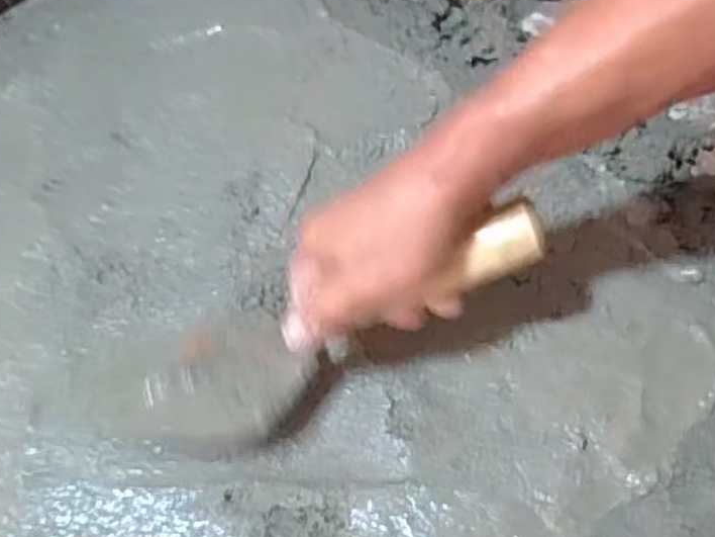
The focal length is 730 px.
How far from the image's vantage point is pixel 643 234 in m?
0.459

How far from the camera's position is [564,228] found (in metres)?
0.468

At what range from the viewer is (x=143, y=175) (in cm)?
52.0

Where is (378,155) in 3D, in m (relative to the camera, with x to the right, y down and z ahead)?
(0.016, -0.076, 0.508)

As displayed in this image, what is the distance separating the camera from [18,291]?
48.4cm

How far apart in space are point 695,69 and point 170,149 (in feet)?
1.167

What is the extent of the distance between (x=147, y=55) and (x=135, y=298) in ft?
0.652

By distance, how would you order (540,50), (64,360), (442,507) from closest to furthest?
(540,50) → (442,507) → (64,360)

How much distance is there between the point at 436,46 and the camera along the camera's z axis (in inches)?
21.69

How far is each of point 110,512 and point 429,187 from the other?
0.834ft

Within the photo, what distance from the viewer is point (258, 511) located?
40.4cm

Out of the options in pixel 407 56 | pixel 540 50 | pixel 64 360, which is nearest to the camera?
pixel 540 50

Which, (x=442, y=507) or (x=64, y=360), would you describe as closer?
(x=442, y=507)

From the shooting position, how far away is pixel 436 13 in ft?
1.868

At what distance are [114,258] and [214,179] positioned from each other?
0.268 feet

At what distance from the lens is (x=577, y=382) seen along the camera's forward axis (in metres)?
0.416

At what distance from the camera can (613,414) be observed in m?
0.401

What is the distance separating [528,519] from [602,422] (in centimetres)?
7.1

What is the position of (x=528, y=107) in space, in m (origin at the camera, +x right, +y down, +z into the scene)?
(0.071, -0.066, 0.301)

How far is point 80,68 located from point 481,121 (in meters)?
0.372

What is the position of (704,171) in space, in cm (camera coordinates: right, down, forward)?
(25.7, -7.2, 52.2)

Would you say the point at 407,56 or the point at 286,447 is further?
the point at 407,56
